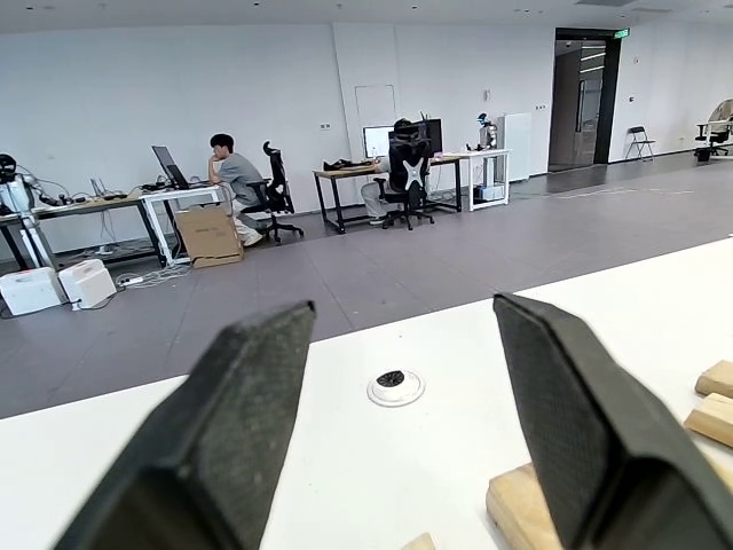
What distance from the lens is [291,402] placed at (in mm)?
82

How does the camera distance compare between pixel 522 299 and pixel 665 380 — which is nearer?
pixel 522 299

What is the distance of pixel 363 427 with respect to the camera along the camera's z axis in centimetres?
33.1

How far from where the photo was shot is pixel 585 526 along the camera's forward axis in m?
0.060

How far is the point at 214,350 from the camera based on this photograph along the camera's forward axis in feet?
0.215

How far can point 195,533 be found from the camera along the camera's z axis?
0.054 metres

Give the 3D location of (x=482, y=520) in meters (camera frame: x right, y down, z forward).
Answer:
(0.070, 0.155, 0.237)

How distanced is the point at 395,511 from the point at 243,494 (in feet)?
0.747

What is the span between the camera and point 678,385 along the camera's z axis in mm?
331

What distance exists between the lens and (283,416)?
7.7cm

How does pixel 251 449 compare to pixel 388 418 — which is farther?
pixel 388 418

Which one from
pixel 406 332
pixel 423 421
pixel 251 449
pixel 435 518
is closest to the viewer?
pixel 251 449

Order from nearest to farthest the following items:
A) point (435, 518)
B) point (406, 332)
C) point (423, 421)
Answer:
1. point (435, 518)
2. point (423, 421)
3. point (406, 332)

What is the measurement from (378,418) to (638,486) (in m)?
0.306

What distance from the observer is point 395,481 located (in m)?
0.274

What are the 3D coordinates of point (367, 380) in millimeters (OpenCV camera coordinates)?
(-14, 99, 393)

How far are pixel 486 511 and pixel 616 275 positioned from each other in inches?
19.63

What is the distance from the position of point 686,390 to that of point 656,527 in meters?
0.370

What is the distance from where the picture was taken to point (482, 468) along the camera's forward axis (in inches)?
11.02

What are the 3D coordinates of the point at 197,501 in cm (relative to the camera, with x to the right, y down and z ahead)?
(-2.8, 3.1, 5.2)

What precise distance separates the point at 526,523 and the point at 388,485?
4.11 inches

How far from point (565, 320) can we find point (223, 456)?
68 millimetres
